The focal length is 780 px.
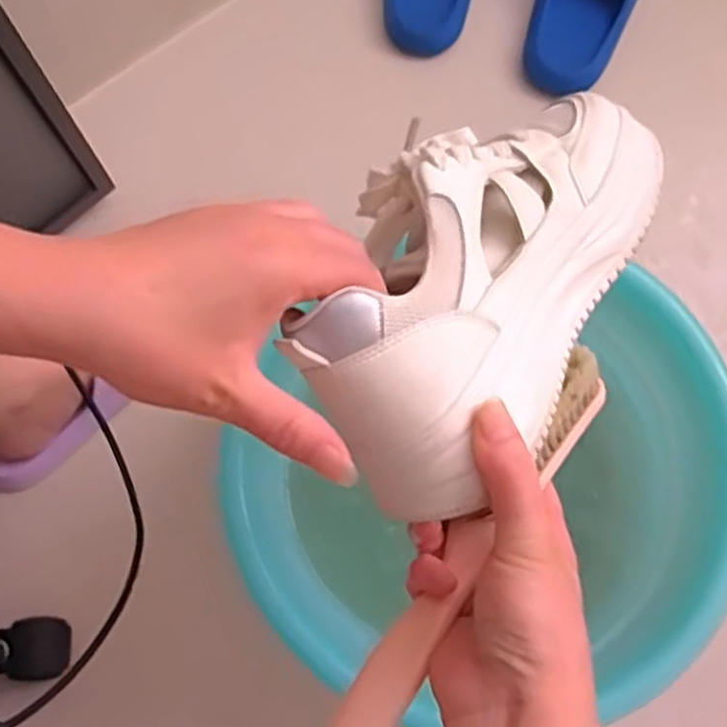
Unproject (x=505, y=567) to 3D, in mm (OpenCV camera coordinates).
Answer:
(53, 76, 294)

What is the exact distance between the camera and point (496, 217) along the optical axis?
0.367 m

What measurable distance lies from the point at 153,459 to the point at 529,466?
19.55 inches

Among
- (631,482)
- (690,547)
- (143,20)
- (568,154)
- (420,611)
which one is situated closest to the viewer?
(420,611)

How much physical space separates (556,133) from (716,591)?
335mm

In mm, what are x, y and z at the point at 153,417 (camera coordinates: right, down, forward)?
(-199, 51, 726)

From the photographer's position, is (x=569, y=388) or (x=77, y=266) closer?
(x=77, y=266)

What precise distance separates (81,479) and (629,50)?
70.0cm

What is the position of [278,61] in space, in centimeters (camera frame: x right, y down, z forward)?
(-9.3, -33.0, 84.0)

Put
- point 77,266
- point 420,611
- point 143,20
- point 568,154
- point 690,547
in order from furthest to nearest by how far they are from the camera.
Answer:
point 143,20
point 690,547
point 568,154
point 420,611
point 77,266

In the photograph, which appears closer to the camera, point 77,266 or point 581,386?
point 77,266

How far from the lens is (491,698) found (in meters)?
0.288

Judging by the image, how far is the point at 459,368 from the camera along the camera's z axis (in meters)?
0.312

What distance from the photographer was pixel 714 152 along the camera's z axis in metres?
0.793

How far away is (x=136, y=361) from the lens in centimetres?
26.0

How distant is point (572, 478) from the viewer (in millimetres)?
707

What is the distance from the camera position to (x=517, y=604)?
287 millimetres

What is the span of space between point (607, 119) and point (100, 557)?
54.6 cm

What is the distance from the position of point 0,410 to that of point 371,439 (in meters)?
0.404

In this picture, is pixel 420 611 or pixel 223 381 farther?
pixel 420 611

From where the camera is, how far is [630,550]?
625 mm

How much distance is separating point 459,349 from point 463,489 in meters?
0.056

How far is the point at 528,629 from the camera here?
283mm
